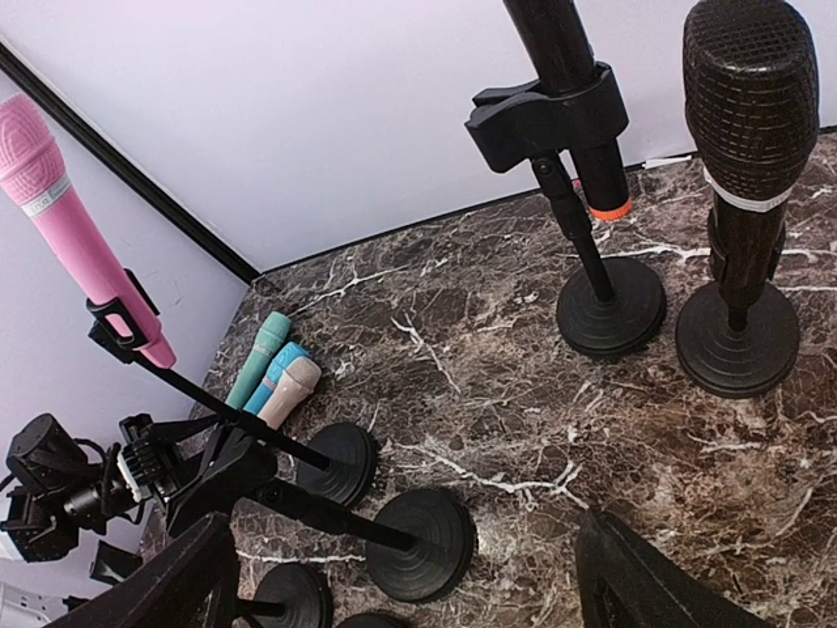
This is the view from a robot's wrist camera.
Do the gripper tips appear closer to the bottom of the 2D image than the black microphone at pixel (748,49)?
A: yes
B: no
A
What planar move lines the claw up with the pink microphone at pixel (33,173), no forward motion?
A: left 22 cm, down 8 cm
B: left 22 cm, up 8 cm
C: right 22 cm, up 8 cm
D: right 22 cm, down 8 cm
B
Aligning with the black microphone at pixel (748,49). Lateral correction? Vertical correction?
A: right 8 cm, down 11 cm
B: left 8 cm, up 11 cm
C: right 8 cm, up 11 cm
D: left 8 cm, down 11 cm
C
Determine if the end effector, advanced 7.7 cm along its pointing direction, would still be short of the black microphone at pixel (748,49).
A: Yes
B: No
B
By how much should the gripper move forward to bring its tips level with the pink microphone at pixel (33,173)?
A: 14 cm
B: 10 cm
A
